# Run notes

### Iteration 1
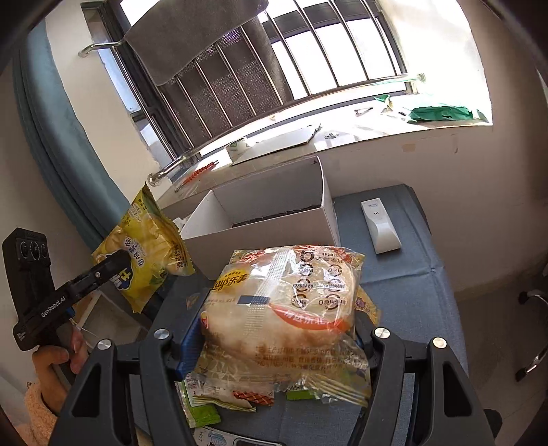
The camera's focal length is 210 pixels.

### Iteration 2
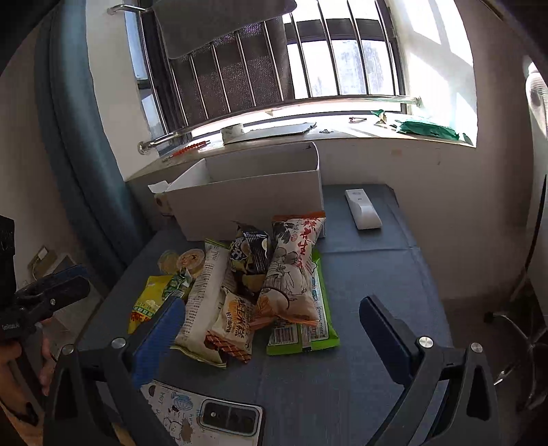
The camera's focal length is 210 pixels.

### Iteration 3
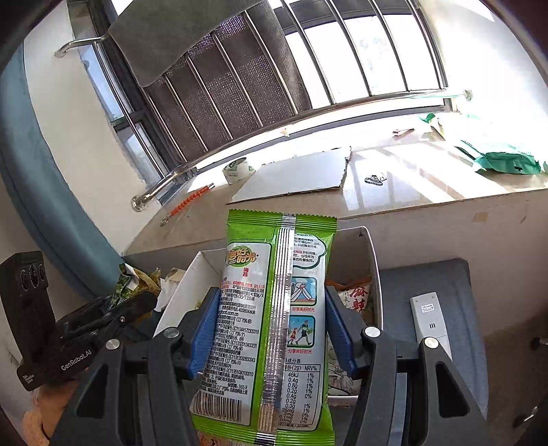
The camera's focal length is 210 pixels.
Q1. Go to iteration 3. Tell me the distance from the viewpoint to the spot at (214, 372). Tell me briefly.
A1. Its depth is about 8.4 cm.

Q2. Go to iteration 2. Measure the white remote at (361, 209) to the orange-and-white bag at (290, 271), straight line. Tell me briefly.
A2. I'd say 20.9 cm.

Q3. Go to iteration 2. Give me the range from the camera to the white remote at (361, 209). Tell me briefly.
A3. Its depth is about 34.5 cm.

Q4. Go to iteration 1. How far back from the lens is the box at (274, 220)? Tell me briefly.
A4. I'd say 28.8 cm.

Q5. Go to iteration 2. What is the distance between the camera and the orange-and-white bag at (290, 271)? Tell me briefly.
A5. It's roughly 21.6 cm from the lens.

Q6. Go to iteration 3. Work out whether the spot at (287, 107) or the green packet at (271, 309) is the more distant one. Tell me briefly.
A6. The spot at (287, 107), by depth.

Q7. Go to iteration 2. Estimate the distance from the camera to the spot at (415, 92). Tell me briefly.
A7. I'd say 59.0 cm.

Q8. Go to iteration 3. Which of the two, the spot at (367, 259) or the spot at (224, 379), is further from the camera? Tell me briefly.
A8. That would be the spot at (367, 259).

